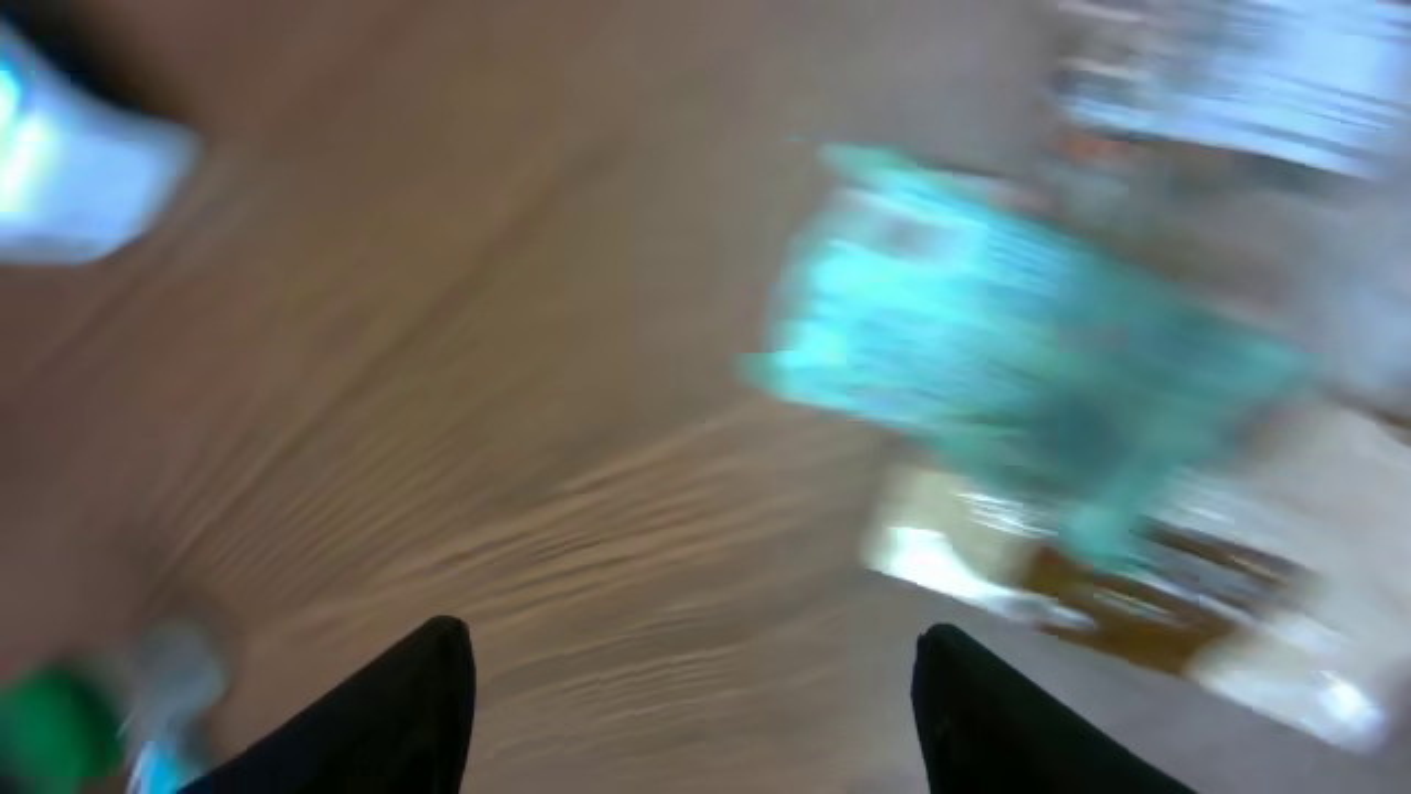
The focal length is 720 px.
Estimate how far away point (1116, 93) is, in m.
0.209
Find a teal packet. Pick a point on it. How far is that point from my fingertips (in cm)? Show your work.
Where the fingertips would meet: at (697, 656), depth ≈ 9.5 cm
Teal packet: at (966, 331), depth ≈ 23.8 cm
Forward = object depth − fingertip depth = 23.8 − 9.5 = 14.3 cm
Right of the fingertips ≈ 8.9 cm
Down from the fingertips ≈ -5.6 cm
Straight-line distance = √(forward² + right² + down²) = √(14.3² + 8.9² + (-5.6)²) = 17.7 cm
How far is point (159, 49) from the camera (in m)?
0.352
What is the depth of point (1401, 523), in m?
0.205
